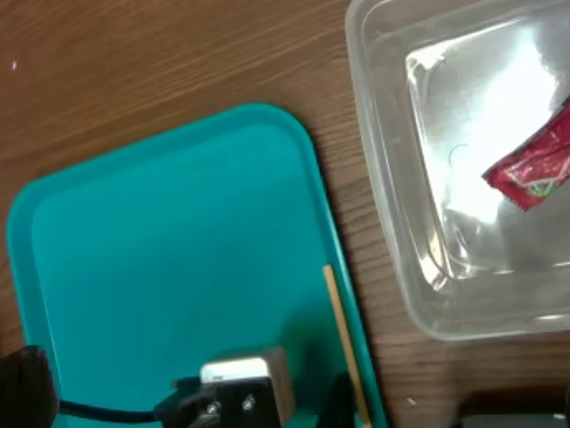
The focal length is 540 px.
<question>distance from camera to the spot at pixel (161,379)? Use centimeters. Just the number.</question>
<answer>45.4</answer>
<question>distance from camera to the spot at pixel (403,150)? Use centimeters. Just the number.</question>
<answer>36.2</answer>
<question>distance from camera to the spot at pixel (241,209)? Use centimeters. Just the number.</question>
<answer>41.8</answer>
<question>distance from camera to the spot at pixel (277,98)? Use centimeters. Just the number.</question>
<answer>40.5</answer>
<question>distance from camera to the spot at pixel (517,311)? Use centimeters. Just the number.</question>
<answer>34.4</answer>
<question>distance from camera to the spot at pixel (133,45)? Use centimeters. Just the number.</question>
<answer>45.4</answer>
